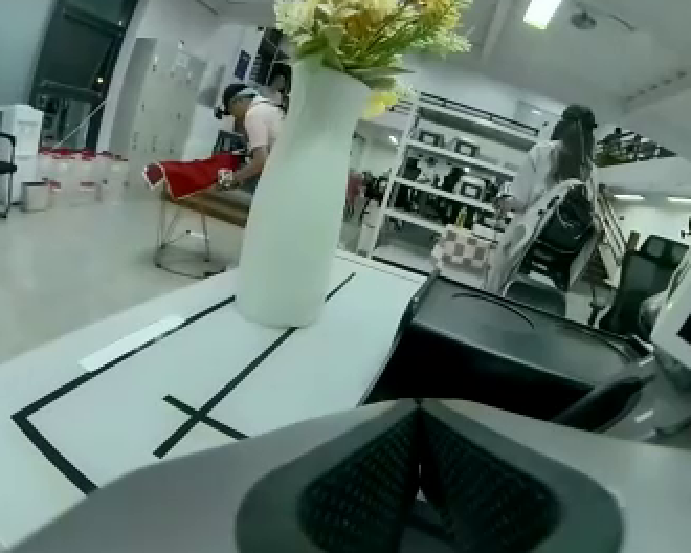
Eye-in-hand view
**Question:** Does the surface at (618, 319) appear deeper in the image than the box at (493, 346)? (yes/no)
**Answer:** yes

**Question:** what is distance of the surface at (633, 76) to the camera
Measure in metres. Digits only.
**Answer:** 2.014

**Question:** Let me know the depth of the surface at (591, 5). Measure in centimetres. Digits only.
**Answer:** 148.5

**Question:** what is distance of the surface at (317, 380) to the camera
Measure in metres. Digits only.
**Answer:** 0.248

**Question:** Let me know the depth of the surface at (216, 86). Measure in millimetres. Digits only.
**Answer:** 4089

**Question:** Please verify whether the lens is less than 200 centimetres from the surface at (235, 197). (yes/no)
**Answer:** no

